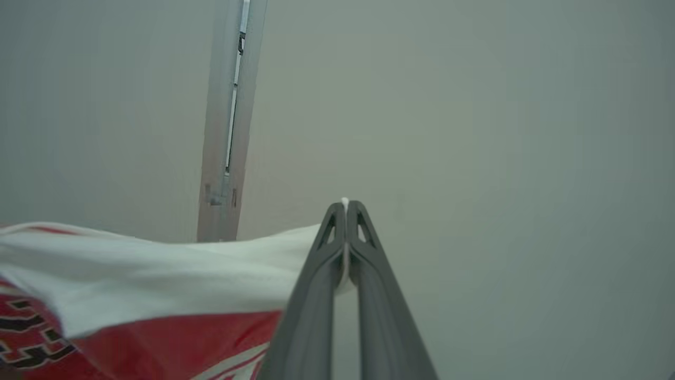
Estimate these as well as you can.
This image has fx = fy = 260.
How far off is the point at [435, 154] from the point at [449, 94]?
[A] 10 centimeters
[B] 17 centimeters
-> A
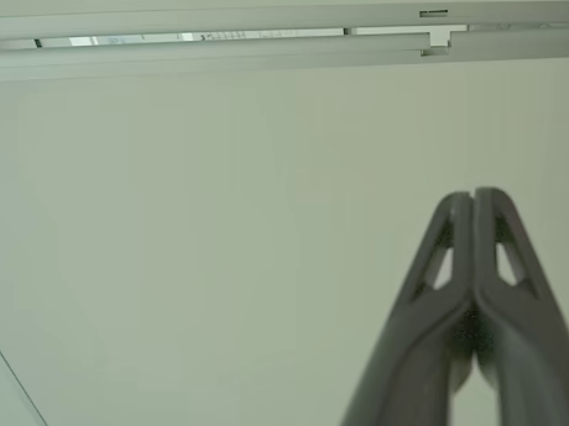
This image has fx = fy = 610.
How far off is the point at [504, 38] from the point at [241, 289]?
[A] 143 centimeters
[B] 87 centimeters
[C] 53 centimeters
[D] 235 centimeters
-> C
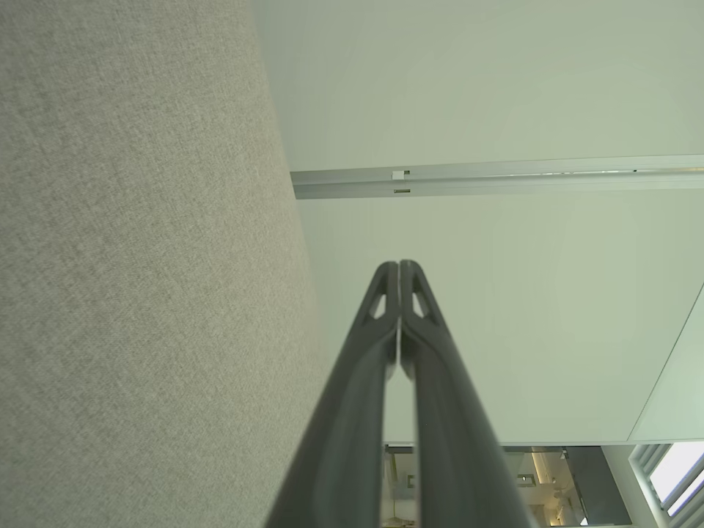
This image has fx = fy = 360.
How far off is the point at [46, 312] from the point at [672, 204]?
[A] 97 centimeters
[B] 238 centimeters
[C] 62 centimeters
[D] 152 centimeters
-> A
